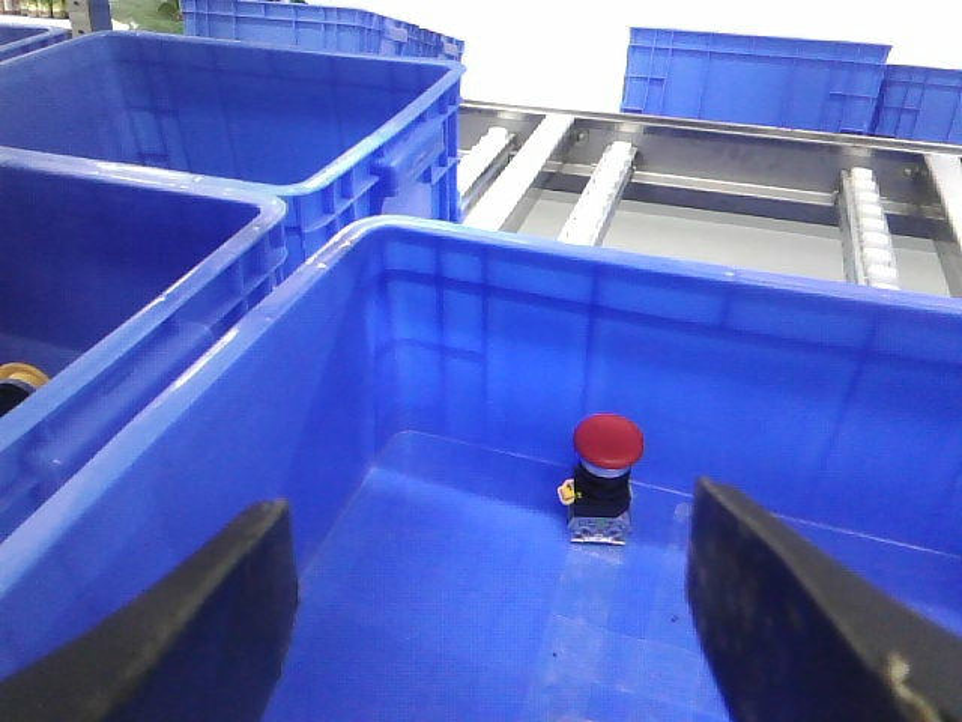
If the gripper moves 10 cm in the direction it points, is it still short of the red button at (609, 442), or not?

Yes.

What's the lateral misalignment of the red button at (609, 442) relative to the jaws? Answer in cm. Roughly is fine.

right 7

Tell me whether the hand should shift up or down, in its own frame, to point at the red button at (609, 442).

down

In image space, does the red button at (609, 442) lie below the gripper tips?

No.

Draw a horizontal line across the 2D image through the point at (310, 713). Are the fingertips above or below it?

Above.

